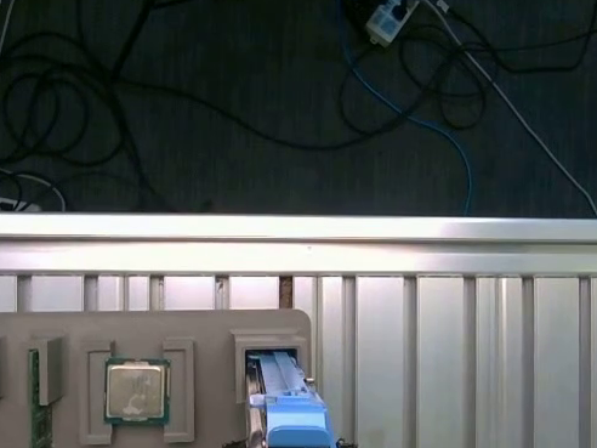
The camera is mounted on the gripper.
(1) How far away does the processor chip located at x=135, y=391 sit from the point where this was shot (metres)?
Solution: 0.272 metres
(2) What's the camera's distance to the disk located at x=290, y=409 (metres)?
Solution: 0.153 metres
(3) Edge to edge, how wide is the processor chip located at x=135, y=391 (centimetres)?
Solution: 3.6 centimetres
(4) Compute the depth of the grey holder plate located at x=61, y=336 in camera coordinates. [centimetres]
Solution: 27.9 centimetres
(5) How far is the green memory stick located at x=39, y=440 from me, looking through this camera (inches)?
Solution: 10.3 inches
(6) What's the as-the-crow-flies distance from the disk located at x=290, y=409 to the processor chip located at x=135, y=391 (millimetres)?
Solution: 146 millimetres
